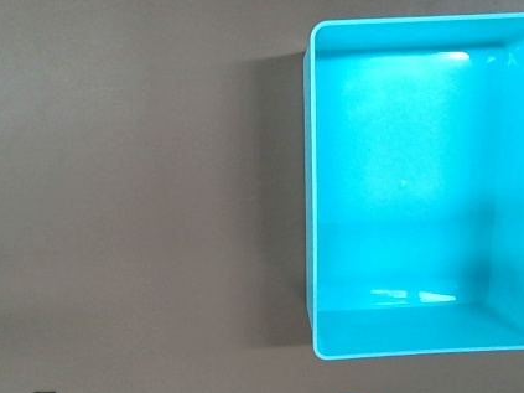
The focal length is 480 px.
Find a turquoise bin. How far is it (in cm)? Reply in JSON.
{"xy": [439, 117], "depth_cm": 52.6}
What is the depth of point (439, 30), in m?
0.441
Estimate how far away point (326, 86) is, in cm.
51.7
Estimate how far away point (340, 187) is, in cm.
54.2
